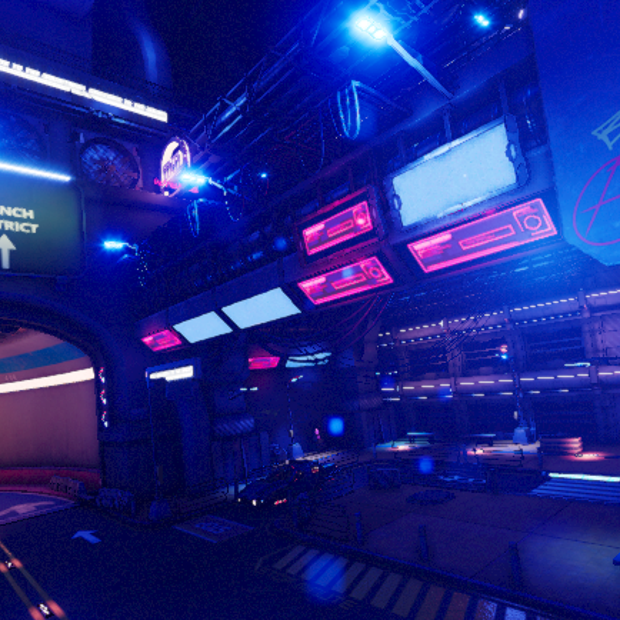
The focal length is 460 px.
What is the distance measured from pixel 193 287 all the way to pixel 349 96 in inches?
546

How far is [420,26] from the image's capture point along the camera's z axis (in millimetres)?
27470

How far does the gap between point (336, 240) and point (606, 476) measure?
16.6 metres

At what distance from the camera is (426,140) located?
12.7 meters

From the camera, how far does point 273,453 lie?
32019mm

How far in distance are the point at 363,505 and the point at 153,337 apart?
15068 mm

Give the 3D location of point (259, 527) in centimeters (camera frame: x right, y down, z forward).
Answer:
(-210, 930, 1907)

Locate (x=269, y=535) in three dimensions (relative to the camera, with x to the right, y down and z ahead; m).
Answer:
(-1.59, 9.08, 17.97)

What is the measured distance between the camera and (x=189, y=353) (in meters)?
30.3

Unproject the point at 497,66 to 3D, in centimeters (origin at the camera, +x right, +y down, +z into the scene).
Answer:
(434, -554, 1056)

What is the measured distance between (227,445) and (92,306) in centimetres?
1121

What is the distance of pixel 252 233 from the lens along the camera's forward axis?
19314 millimetres

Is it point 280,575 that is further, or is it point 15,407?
point 15,407

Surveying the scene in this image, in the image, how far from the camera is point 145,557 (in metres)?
17.3

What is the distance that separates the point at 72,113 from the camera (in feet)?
100

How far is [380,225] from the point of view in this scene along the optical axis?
13.0 metres

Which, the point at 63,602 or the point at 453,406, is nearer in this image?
the point at 63,602

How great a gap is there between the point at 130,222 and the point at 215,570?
21664mm

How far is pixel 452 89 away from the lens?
11314mm

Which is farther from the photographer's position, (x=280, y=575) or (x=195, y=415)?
(x=195, y=415)

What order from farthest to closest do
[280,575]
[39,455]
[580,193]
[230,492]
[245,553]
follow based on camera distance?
1. [39,455]
2. [230,492]
3. [245,553]
4. [280,575]
5. [580,193]

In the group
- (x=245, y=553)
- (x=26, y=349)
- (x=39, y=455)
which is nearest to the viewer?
(x=245, y=553)

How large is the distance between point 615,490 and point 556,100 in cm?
1637
